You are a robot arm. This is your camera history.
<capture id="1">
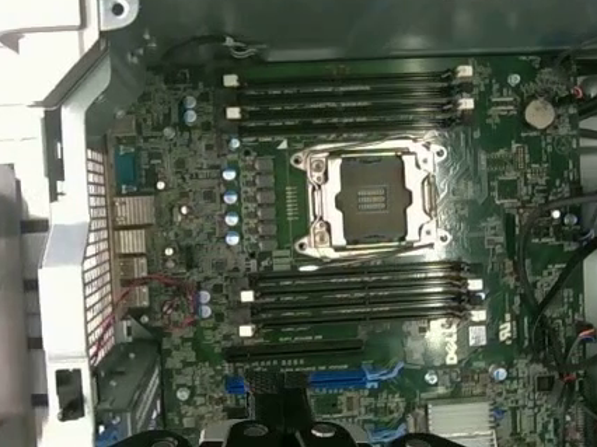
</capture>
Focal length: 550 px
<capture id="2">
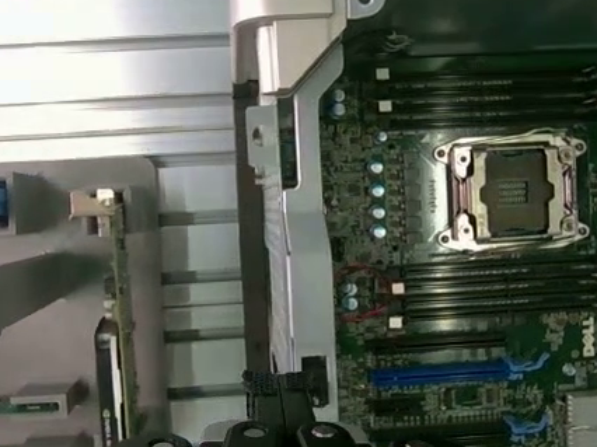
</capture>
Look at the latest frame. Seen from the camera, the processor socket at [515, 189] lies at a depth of 37.3 centimeters.
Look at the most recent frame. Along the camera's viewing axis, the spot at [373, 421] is 37.0 centimeters out.
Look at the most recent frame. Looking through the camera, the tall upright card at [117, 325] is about 29.5 centimeters away.
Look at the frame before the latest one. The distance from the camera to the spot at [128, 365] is 30.2 centimeters.
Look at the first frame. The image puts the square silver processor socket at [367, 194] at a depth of 36.3 centimeters.
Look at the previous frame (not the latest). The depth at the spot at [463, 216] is 37.3 centimeters.
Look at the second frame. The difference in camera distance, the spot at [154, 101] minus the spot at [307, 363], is 15.4 centimeters.
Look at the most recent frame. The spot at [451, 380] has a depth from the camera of 37.1 centimeters.
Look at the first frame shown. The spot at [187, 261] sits 34.7 centimeters from the camera.
